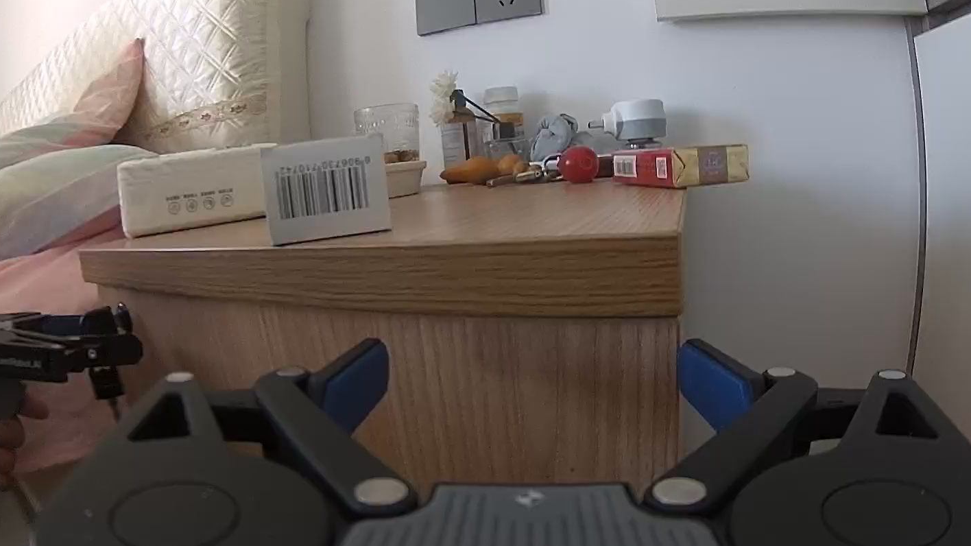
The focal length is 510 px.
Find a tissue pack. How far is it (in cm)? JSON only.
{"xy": [186, 195], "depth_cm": 32.1}
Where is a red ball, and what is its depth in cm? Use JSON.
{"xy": [579, 162], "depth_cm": 38.6}
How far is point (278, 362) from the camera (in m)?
0.211
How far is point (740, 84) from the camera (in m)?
0.556
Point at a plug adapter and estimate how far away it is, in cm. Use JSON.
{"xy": [636, 120], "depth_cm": 53.4}
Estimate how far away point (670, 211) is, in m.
0.186
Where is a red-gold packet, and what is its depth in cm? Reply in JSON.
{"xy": [683, 167], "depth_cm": 26.5}
